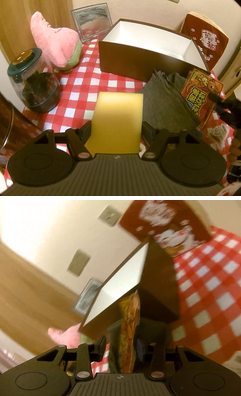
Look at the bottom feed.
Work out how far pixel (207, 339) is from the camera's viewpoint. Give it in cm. Around 15.9 centimetres.
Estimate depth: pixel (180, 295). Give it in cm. Around 27.9 centimetres.
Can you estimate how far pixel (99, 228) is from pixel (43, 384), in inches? Around 26.1 inches.
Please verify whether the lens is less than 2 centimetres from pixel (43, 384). No.
